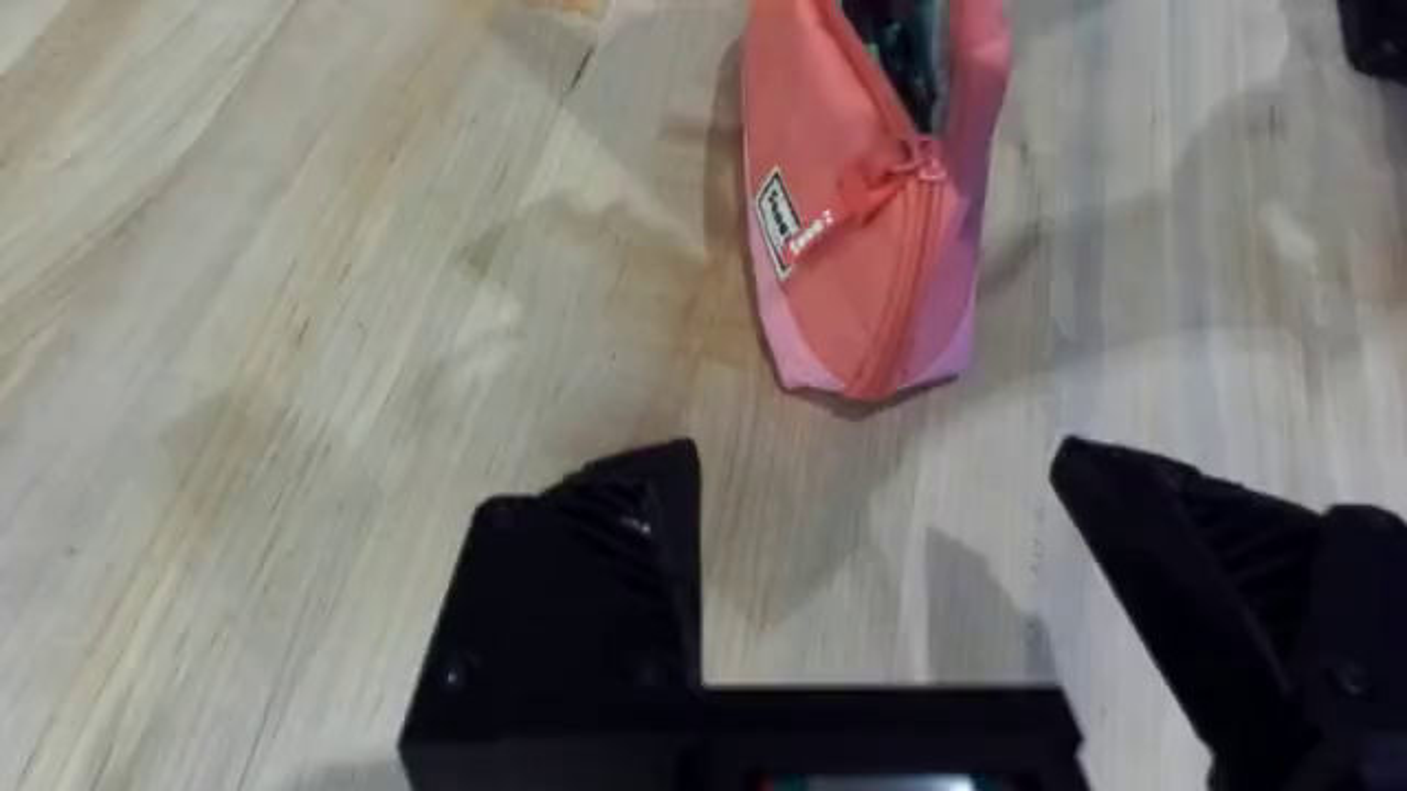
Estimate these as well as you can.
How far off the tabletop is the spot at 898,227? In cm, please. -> 7.4
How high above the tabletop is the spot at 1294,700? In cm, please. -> 17.3
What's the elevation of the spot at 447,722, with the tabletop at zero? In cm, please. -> 19.7
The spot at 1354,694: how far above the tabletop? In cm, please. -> 17.8
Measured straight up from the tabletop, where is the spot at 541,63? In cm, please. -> 0.0
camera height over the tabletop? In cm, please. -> 27.4
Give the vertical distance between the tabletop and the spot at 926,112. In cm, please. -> 8.9
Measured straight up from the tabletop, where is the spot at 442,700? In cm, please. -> 19.6
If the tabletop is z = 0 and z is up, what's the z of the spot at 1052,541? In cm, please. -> 0.0
